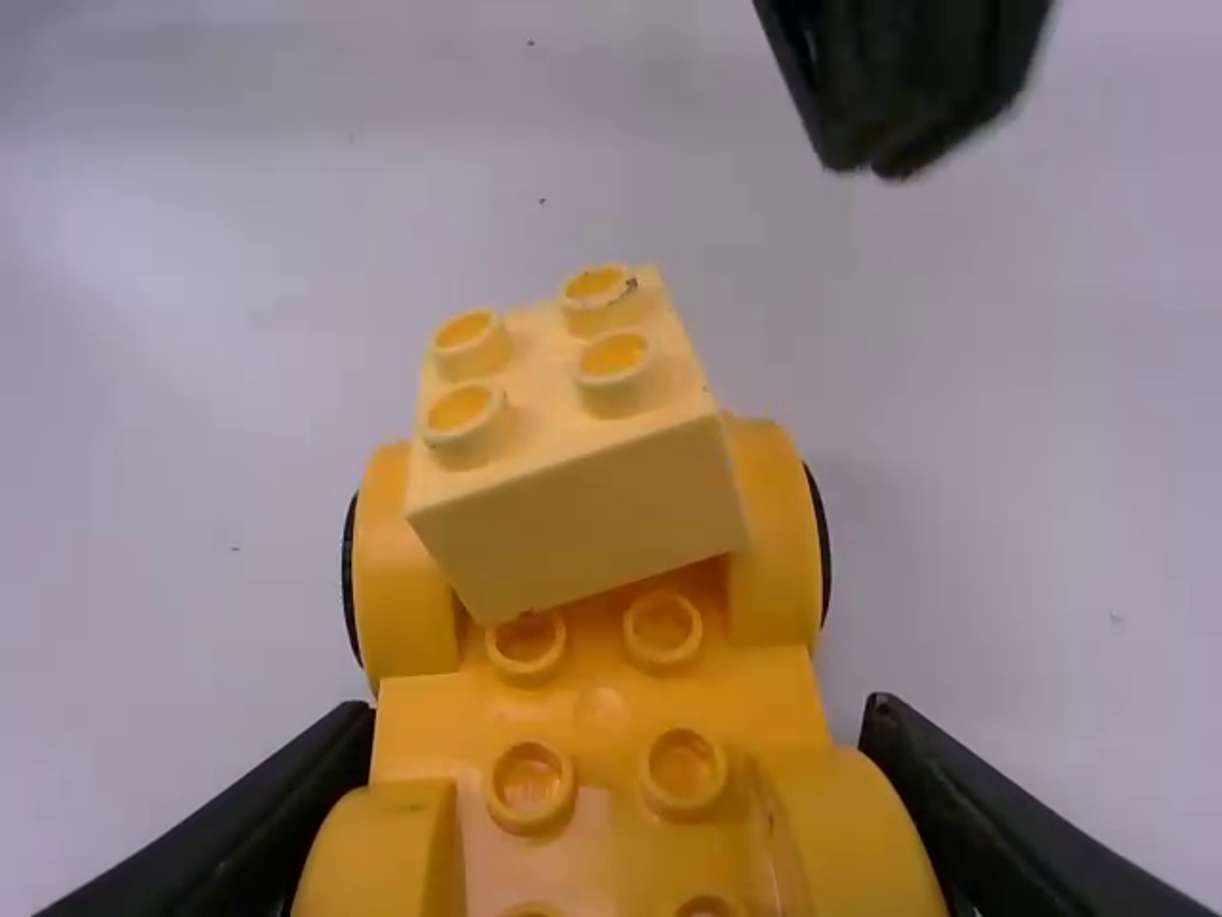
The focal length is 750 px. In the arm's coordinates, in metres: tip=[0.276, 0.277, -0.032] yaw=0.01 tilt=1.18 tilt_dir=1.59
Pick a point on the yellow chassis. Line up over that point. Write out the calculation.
Yellow chassis: at (598, 717)
Going straight down, the gripper lands at: (618, 741)
Offset right in the image: about -0.002 m
Offset up in the image: about -0.002 m
Image right, in the arm's axes = (cos(yaw), sin(yaw)) = (cos(0.01), sin(0.01)) = (1.000, 0.010)
Image up, in the arm's axes = (-sin(yaw), cos(yaw)) = (-0.010, 1.000)
Move = offset right * image right + offset up * image up = -0.002 * (1.000, 0.010) + (-0.002) * (-0.010, 1.000) = (-0.002, -0.002) m
New position = tip + move = (0.276, 0.277) + (-0.002, -0.002) = (0.274, 0.275) m
Length of the move = sqrt((-0.002)^2 + (-0.002)^2) = 0.003 m
Lined up before moving (within 0.02 m)? 0.003 < 0.02, so yes
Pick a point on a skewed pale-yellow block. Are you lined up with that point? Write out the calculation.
Skewed pale-yellow block: at (583, 497)
Going straight down, the gripper lands at: (618, 741)
Offset right in the image: about -0.003 m
Offset up in the image: about 0.011 m
Image right, in the arm's axes = (cos(yaw), sin(yaw)) = (cos(0.01), sin(0.01)) = (1.000, 0.010)
Image up, in the arm's axes = (-sin(yaw), cos(yaw)) = (-0.010, 1.000)
Move = offset right * image right + offset up * image up = -0.003 * (1.000, 0.010) + 0.011 * (-0.010, 1.000) = (-0.003, 0.011) m
New position = tip + move = (0.276, 0.277) + (-0.003, 0.011) = (0.273, 0.288) m
Length of the move = sqrt((-0.003)^2 + 0.011^2) = 0.011 m
Lined up (within 0.02 m)? 0.011 < 0.02, so yes
